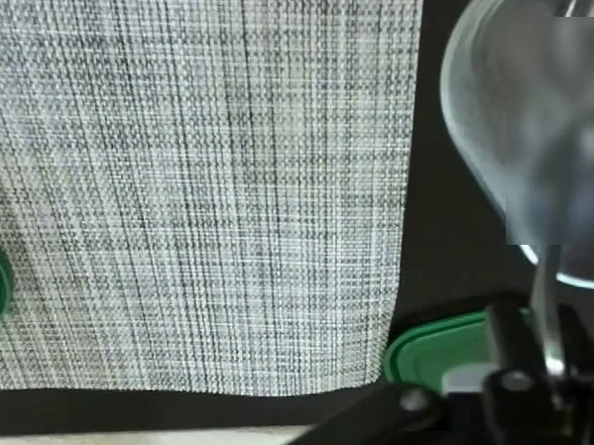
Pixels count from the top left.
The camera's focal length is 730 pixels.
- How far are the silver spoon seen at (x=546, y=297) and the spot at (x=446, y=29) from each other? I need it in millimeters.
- 150 mm
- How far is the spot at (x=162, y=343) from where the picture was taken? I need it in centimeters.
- 37.6 cm
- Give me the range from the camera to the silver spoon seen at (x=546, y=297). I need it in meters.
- 0.160 m
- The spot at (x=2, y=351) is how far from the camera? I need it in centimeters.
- 38.2 cm
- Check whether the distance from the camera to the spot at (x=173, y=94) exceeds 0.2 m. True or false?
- True
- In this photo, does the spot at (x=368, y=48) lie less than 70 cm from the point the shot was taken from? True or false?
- True
